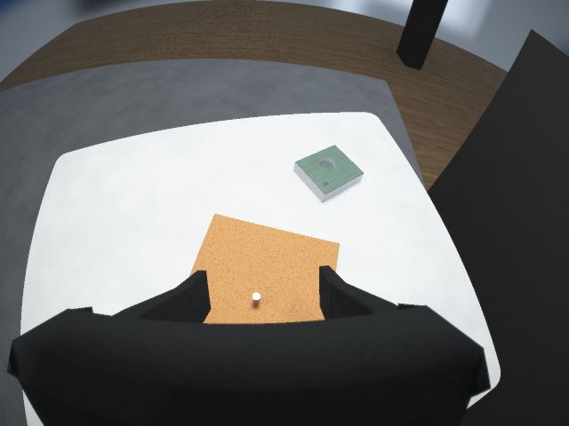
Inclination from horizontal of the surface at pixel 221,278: 0°
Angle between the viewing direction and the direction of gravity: 33°
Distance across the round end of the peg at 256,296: 0.6 centimeters
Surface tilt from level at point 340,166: 0°
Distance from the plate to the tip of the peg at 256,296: 2.0 centimeters
